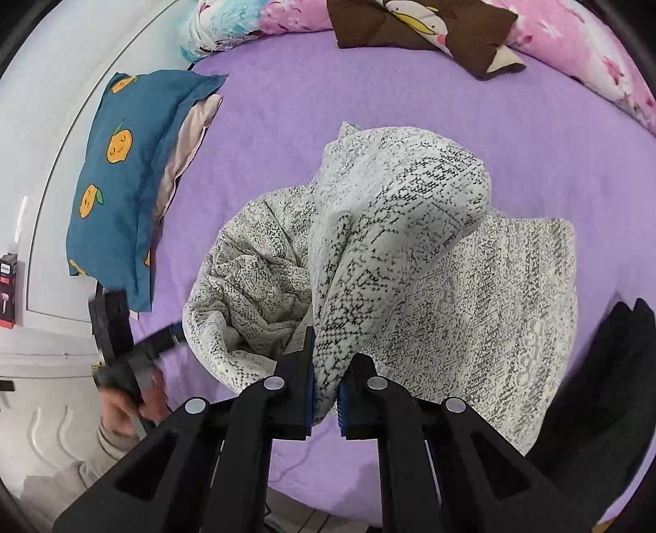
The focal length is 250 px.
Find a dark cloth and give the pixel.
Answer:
(606,369)

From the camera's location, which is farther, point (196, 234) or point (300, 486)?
point (196, 234)

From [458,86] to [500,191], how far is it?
0.763 feet

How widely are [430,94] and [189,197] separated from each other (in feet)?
1.668

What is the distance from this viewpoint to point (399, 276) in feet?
0.284

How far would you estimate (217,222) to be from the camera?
40.9 cm

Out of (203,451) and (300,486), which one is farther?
(300,486)

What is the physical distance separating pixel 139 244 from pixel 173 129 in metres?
0.280

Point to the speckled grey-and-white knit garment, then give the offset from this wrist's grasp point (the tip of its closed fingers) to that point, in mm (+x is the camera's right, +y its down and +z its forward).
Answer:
(410, 254), offset (31, -43, -43)

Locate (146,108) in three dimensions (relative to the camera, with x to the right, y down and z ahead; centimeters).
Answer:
(-40.8, -38.6, 38.7)

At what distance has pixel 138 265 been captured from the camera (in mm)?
457

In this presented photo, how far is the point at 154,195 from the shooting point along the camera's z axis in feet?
1.542

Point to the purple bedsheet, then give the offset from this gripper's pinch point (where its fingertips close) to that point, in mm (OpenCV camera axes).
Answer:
[369, 102], offset (84, -333, 231)

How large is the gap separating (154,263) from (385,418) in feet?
1.813

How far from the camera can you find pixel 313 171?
366 millimetres

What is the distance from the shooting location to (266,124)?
428 mm

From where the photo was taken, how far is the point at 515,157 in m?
0.264

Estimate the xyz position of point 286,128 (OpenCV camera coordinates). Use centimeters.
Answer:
(-6.2, -26.7, 40.7)

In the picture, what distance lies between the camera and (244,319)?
0.167 metres

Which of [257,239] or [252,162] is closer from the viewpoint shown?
[257,239]
